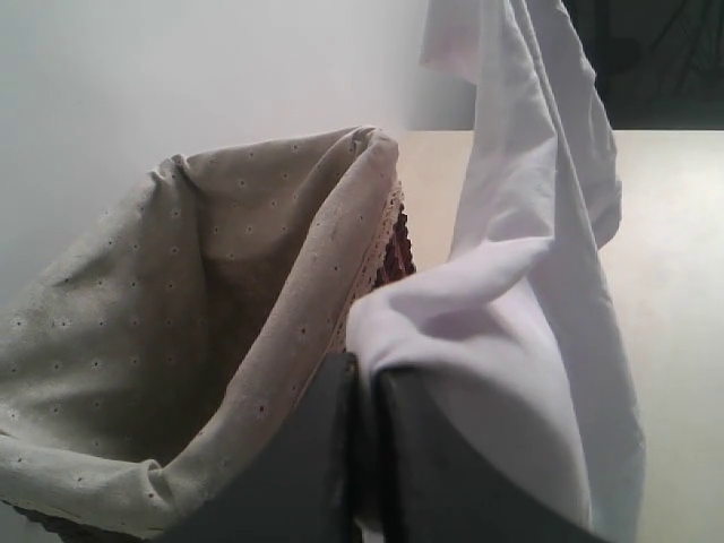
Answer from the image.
sensor-to-basket at x=395, y=258 distance (millimetres): 452
depth to point x=407, y=166 (millimetres): 1068
front-most of point x=641, y=244, point x=353, y=102: point x=641, y=244
